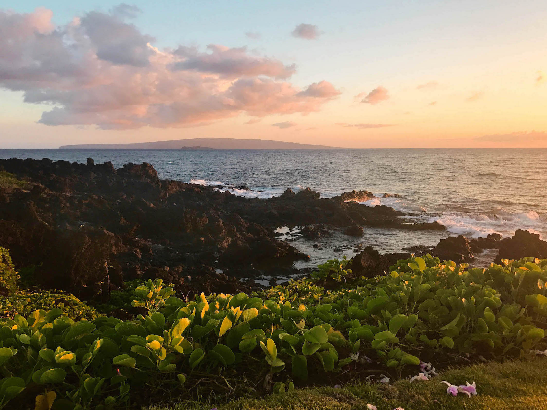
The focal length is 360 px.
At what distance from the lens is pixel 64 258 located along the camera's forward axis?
25.4 feet

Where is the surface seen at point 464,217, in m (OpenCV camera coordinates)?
(13.36, 0.86, 24.96)

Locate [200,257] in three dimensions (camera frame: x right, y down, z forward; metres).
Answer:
(-2.74, 1.99, 13.70)

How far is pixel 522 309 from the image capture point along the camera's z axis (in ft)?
11.1

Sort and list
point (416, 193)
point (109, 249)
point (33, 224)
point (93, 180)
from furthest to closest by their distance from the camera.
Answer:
1. point (416, 193)
2. point (93, 180)
3. point (33, 224)
4. point (109, 249)

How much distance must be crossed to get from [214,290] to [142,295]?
6951 millimetres

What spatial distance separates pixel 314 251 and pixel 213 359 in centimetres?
1439

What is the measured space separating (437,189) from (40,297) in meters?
40.5

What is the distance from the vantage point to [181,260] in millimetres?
13064

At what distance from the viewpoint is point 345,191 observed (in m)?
39.7

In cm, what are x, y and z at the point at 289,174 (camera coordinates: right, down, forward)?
(274, -526, 6248)

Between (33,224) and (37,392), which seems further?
(33,224)

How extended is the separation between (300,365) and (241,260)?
37.9 ft

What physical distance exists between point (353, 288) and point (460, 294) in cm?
269

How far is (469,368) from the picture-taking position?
2.93 metres

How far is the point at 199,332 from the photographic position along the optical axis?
2.71m

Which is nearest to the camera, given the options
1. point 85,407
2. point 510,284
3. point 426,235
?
point 85,407

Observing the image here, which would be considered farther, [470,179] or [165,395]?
[470,179]

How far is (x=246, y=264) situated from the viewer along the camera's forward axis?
13925mm

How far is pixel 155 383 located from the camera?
8.49 feet

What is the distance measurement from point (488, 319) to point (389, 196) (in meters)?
33.0

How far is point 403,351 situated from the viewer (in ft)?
9.64

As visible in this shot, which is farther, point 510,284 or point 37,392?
point 510,284
